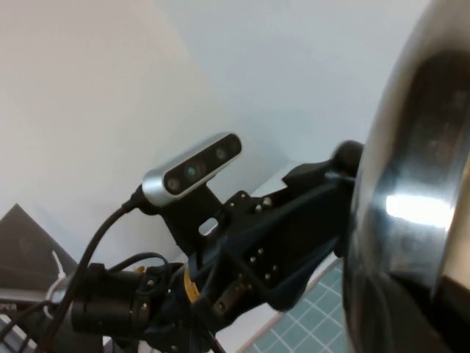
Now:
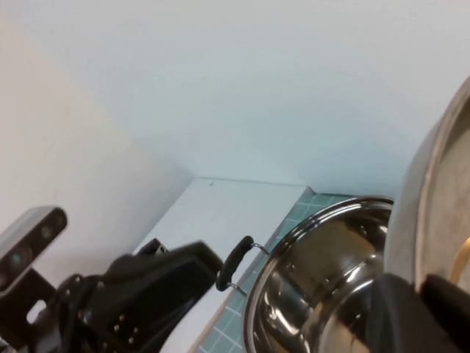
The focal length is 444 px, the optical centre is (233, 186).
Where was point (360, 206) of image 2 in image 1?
out of view
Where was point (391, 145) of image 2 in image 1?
out of view
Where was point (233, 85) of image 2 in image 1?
[363, 65]
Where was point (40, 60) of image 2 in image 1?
[163, 27]
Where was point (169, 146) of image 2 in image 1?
[270, 125]
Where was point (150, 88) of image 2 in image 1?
[270, 63]
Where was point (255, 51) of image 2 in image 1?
[401, 30]
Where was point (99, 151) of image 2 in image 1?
[201, 121]
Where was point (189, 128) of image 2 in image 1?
[299, 107]
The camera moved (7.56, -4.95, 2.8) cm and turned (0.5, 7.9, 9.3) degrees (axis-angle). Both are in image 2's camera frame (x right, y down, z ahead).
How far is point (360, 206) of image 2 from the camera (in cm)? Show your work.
Same point in image 1: out of view, so can't triangulate
Depth by eye ~ 52.4 cm
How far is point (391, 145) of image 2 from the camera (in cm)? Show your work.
Same point in image 1: out of view, so can't triangulate
Depth by eye ~ 58.4 cm
